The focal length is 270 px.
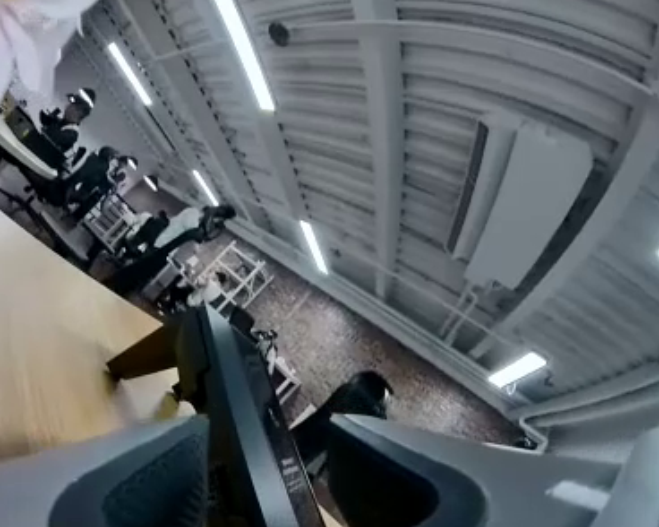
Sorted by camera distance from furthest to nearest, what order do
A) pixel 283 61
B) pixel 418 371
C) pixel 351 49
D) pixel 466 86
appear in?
1. pixel 418 371
2. pixel 283 61
3. pixel 351 49
4. pixel 466 86

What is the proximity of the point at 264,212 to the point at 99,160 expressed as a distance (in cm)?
354.1

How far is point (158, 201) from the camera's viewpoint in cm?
493.0

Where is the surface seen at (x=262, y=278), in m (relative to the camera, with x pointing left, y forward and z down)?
(1.368, 5.400, 0.304)

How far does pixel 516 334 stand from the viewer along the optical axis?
307.6 centimetres

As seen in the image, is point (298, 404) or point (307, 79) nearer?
point (307, 79)

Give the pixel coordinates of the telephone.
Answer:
(248,443)

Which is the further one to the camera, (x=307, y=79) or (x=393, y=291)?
(x=393, y=291)

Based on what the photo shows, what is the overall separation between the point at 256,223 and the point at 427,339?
12.718 feet

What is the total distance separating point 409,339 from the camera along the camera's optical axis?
14.245ft

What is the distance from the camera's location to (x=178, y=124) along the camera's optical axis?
4493mm

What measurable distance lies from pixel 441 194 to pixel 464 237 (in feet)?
1.685

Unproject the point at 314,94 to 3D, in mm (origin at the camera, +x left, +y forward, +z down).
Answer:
(98, 2628, -1773)

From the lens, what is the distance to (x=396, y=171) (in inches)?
102.41

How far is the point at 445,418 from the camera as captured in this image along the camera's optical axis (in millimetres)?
3765

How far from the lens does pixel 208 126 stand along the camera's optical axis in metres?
4.035

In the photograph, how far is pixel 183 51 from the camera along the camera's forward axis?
2707 mm

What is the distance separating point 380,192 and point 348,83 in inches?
42.39
